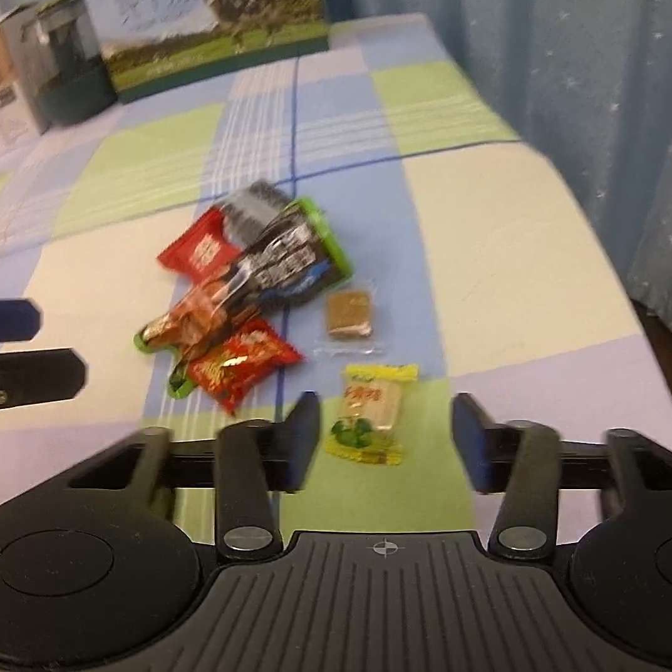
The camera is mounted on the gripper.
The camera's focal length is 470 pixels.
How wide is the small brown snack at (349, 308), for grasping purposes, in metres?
0.022m.
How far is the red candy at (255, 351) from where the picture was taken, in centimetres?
20.6cm.
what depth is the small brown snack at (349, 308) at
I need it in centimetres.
22.6cm.
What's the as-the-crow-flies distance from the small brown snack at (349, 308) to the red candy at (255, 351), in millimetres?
50mm.
